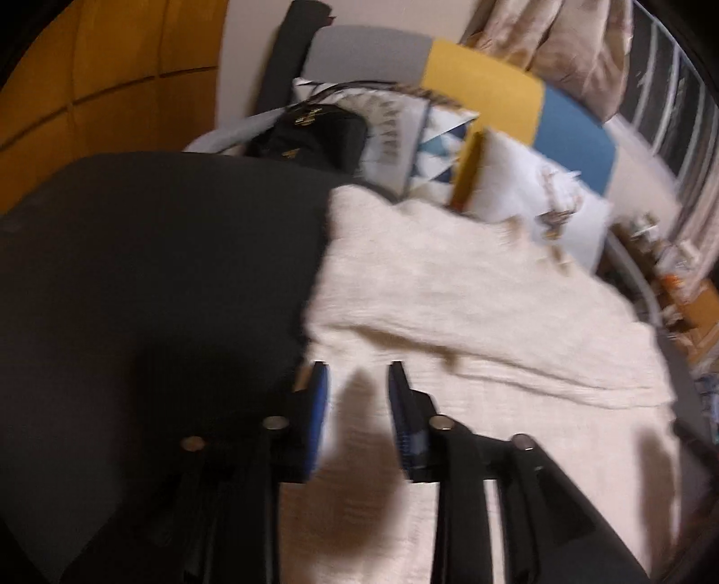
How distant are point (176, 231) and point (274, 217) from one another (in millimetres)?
87

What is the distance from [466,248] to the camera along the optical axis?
0.738 feet

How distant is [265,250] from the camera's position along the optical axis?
19.1 cm

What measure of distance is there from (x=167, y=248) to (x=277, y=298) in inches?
4.12

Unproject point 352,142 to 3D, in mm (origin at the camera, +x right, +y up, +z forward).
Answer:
(-5, 339, 533)

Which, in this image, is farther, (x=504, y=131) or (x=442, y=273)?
(x=504, y=131)

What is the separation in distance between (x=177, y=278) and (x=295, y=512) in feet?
0.508

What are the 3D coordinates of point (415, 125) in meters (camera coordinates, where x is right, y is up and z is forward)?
(0.151, 0.428, 0.573)

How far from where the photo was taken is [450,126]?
56.5 cm

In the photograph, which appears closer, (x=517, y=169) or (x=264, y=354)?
(x=264, y=354)

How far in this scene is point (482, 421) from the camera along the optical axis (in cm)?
11.9

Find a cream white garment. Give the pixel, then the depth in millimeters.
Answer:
(472,288), 186 millimeters

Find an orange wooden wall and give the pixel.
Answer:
[104,68]

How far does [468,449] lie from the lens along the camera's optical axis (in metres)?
0.063

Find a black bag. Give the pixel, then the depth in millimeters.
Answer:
(315, 130), 552 millimeters

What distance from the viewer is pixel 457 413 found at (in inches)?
4.80

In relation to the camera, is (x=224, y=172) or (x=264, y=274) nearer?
(x=264, y=274)

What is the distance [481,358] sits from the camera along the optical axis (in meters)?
0.140

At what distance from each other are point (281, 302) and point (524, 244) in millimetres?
255

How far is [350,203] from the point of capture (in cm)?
21.1
